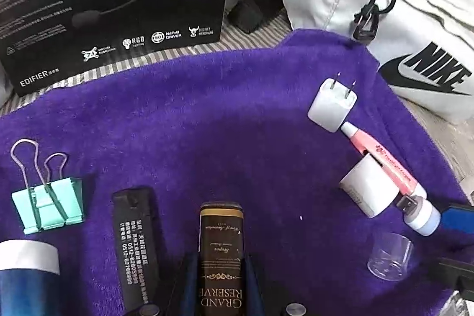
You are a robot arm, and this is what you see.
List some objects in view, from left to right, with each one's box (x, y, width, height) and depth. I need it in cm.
- teal binder clip: [10, 139, 74, 96], 11.8 cm
- white power adapter: [308, 78, 49, 55], 15.9 cm
- white cylindrical container: [340, 154, 59, 64], 13.4 cm
- pink tube: [341, 121, 86, 77], 15.4 cm
- clear plastic cup: [367, 233, 46, 48], 11.7 cm

